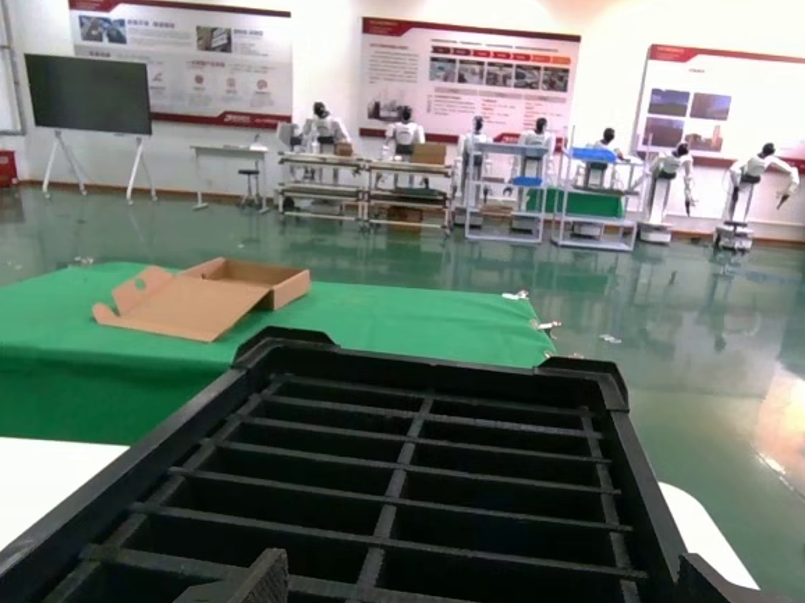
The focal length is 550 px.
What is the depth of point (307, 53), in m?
7.30
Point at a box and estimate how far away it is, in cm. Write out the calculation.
Location: (295, 279)
Edge pixels: (181, 275), (308, 292)
Span in pixels = sqrt((308 - 181)**2 + (292 - 275)**2) = 128 px
True span ~ 28.3 cm
Depth = focal length * true span / span in pixels = 550 * 28.3 / 128 = 121.6 cm
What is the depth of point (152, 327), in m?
1.01
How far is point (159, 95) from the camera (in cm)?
741.8
